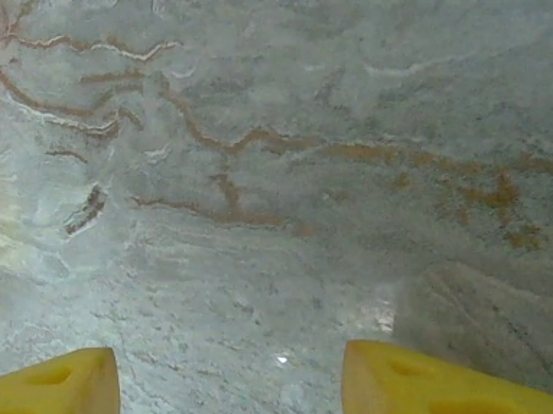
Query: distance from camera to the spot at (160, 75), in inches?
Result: Roughly 4.6in.
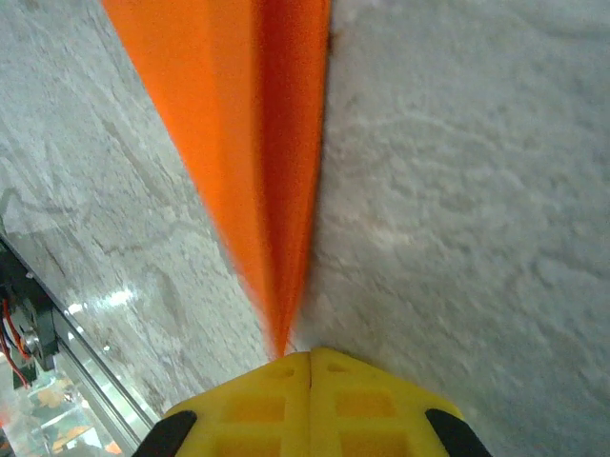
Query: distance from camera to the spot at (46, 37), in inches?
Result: Roughly 5.9in.
